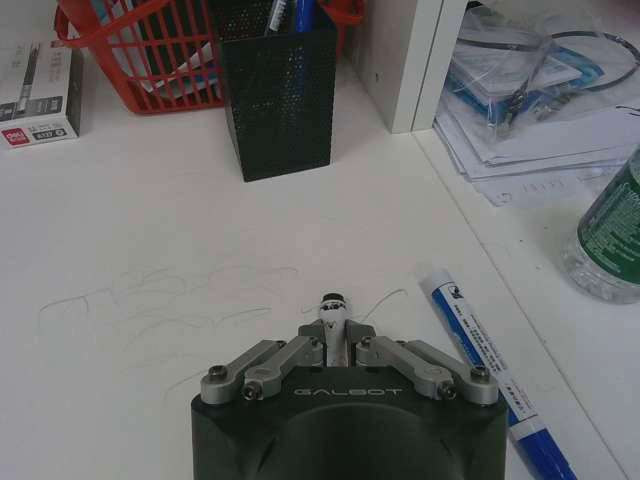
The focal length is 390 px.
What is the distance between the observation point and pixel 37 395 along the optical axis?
0.683ft

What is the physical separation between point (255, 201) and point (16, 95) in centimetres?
23.8

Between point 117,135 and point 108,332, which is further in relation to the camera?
point 117,135

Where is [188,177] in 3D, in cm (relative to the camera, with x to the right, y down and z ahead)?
(-10.1, -5.2, 31.1)

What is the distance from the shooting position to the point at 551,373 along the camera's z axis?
219 millimetres

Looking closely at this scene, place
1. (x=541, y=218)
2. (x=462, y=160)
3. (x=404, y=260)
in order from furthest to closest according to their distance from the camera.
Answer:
1. (x=462, y=160)
2. (x=541, y=218)
3. (x=404, y=260)

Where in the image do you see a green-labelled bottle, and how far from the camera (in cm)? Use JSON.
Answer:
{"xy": [610, 240], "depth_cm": 21.8}

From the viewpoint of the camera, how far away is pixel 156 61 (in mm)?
313

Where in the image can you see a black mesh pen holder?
[278,95]

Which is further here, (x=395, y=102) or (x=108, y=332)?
(x=395, y=102)

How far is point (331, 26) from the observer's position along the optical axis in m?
0.243

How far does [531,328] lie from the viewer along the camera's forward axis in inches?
9.28

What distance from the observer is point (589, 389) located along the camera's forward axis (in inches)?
8.43

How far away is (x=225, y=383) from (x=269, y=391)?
0.014 metres

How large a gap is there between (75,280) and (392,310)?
204 millimetres

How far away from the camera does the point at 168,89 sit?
13.22 inches

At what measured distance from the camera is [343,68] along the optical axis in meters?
0.412

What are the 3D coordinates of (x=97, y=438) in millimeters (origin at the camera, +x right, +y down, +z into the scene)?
(-111, 99, 196)

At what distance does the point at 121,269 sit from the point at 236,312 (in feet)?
0.281

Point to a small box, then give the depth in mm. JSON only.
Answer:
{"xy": [36, 81], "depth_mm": 351}
